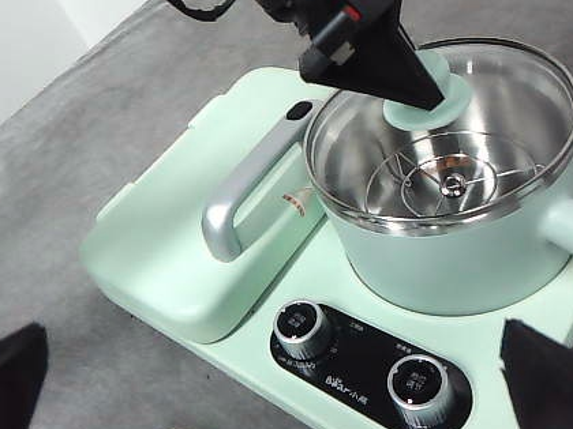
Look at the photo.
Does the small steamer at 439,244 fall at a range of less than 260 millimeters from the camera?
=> No.
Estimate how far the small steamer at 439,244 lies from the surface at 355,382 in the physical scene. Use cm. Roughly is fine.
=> The Euclidean distance from the surface at 355,382 to the small steamer at 439,244 measures 10 centimeters.
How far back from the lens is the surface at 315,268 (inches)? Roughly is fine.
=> The z-distance from the camera to the surface at 315,268 is 17 inches.
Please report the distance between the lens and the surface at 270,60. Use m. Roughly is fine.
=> The surface at 270,60 sits 0.75 meters from the camera.
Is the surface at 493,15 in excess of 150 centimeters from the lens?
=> No.
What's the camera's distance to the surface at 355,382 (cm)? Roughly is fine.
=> The surface at 355,382 is at a depth of 37 centimeters.
